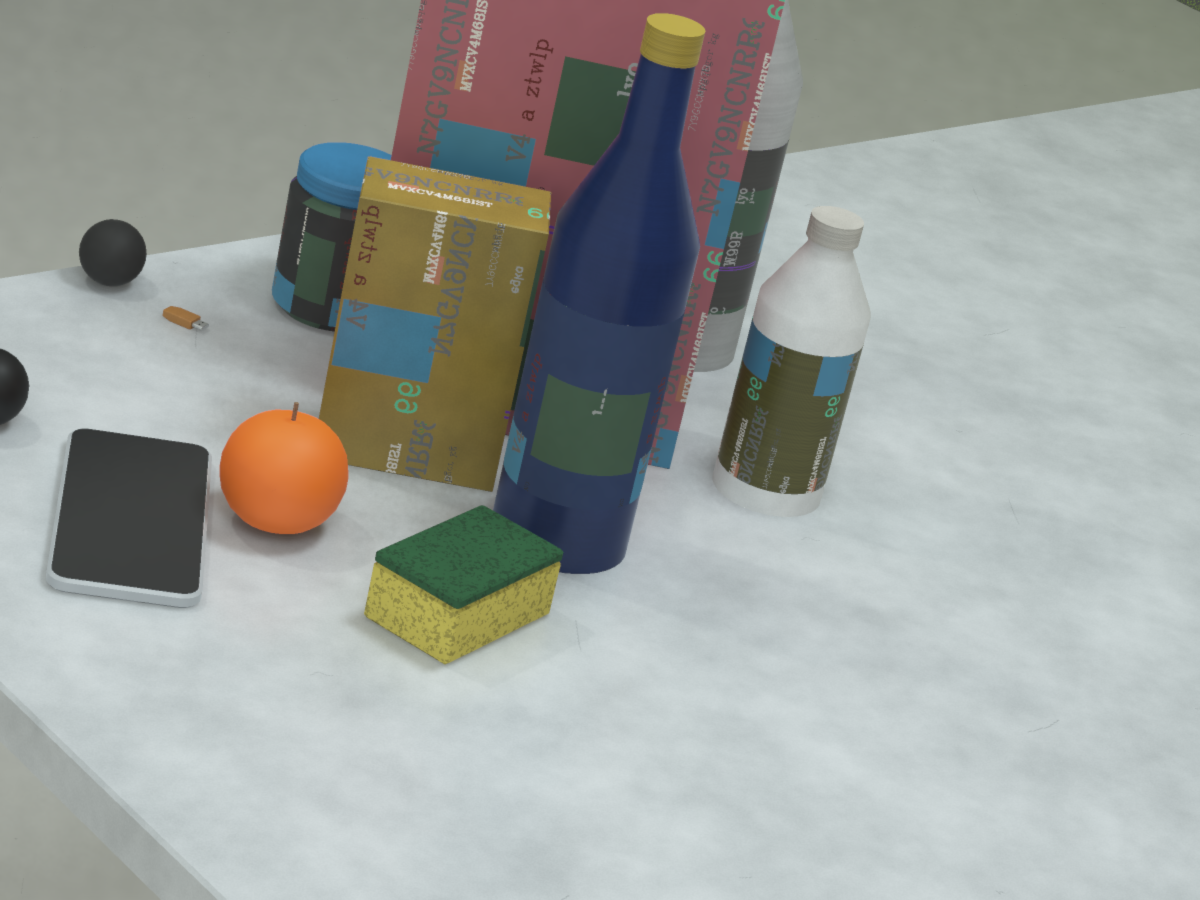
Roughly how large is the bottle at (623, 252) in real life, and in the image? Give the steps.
True span ~ 29.0 cm
Endpoints: (555, 544), (679, 16)
Apparent span = sqrt((679 - 555)**2 + (544 - 16)**2) = 542 px
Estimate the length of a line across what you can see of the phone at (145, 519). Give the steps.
True span ~ 7.7 cm
Endpoints: (57, 507), (206, 528)
Apparent span = sqrt((206 - 57)**2 + (528 - 507)**2) = 150 px
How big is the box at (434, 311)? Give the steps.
True span ~ 17.0 cm
Endpoints: (403, 475), (462, 174)
Apparent span = sqrt((462 - 403)**2 + (475 - 174)**2) = 307 px
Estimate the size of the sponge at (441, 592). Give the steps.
True span ~ 9.9 cm
Endpoints: (378, 624), (546, 541)
Apparent span = sqrt((546 - 378)**2 + (624 - 541)**2) = 187 px
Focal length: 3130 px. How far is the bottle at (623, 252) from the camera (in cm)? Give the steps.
Distance from the camera = focal length * true span / apparent span = 3130 * 29.0 / 542 = 167.5 cm
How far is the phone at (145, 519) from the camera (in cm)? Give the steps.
Distance from the camera = focal length * true span / apparent span = 3130 * 7.7 / 150 = 160.7 cm
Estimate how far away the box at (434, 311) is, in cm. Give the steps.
Distance from the camera = focal length * true span / apparent span = 3130 * 17.0 / 307 = 173.3 cm
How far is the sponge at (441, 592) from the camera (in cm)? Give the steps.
Distance from the camera = focal length * true span / apparent span = 3130 * 9.9 / 187 = 165.7 cm
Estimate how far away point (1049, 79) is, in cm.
472.9
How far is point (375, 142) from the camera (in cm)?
397.8
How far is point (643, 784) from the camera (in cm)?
151.0
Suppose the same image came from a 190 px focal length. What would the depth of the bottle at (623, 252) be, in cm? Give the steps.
Distance from the camera = focal length * true span / apparent span = 190 * 29.0 / 542 = 10.2 cm
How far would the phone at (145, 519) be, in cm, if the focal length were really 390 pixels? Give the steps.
Distance from the camera = focal length * true span / apparent span = 390 * 7.7 / 150 = 20.0 cm
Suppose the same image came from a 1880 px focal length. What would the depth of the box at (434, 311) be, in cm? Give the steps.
Distance from the camera = focal length * true span / apparent span = 1880 * 17.0 / 307 = 104.1 cm
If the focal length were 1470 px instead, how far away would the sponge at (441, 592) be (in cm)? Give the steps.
Distance from the camera = focal length * true span / apparent span = 1470 * 9.9 / 187 = 77.8 cm
